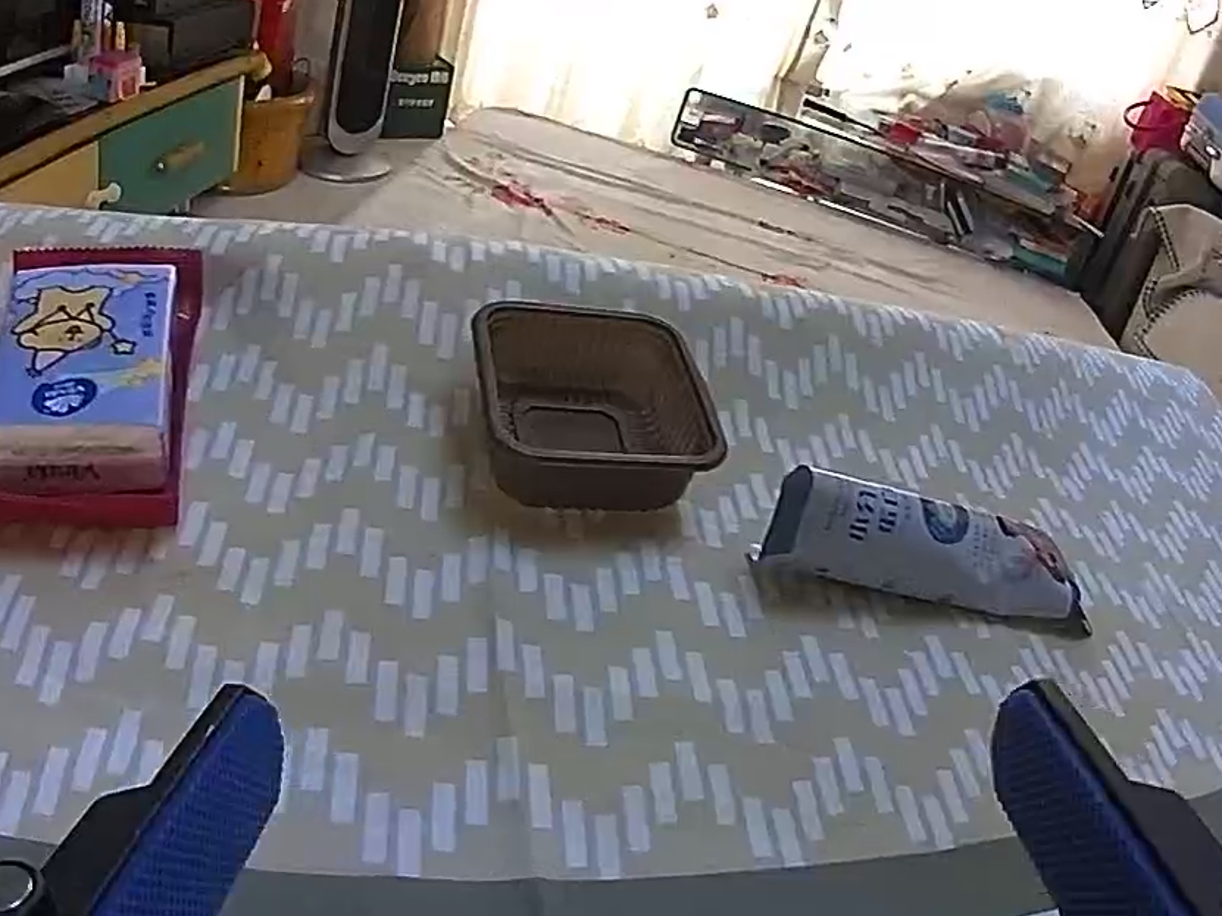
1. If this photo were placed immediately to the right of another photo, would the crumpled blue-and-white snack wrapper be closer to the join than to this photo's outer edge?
No.
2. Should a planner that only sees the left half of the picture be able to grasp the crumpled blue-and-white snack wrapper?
No.
